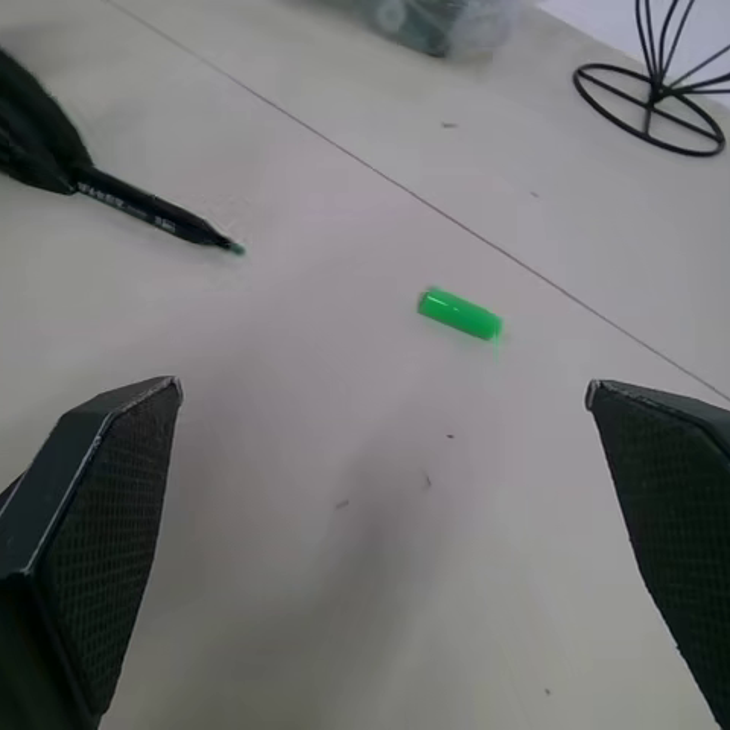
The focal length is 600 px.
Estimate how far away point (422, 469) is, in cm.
20.6
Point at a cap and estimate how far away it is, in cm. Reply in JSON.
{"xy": [458, 314], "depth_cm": 25.9}
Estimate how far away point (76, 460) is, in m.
0.07
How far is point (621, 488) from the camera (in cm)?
9.4
